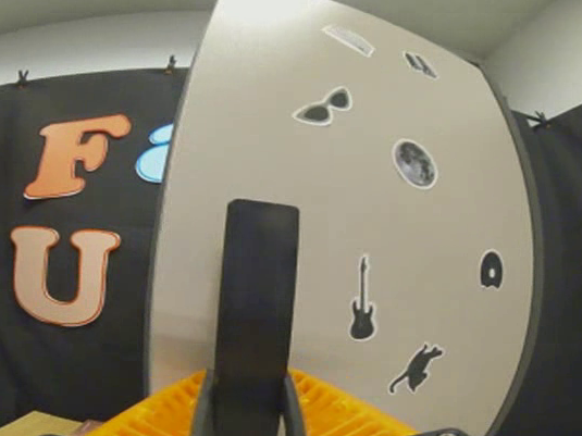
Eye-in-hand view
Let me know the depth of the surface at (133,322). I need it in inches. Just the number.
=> 29.1
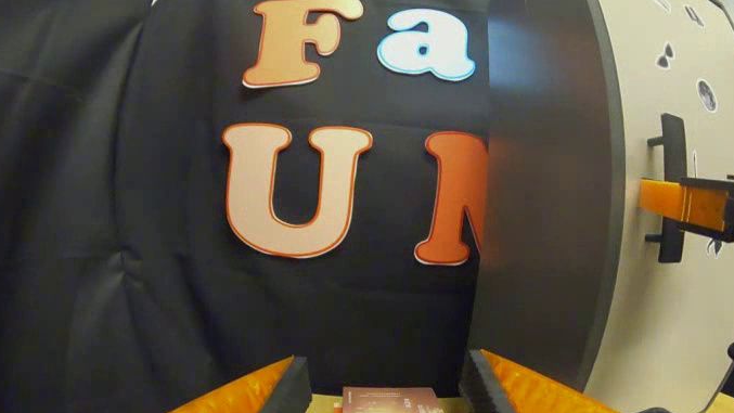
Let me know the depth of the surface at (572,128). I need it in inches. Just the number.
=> 12.5
